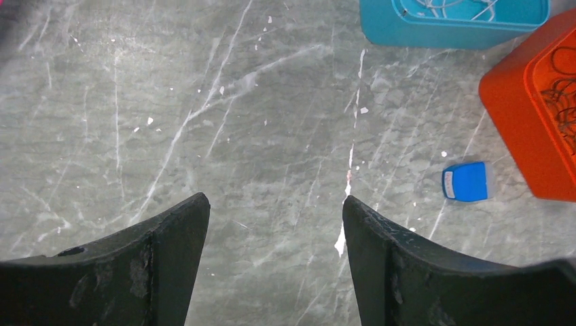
[request] What does the small blue block measure across (millimeters)?
[reply] 57
[request] How far is the small blue block from me, looking through this camera (millimeters)?
[reply] 318
[request] distance camera the orange tray
In millimeters, please.
[reply] 298
[request] what's the real distance the orange tray seen at (524, 75) to the small blue block seen at (469, 176)
In millimeters, please.
[reply] 117
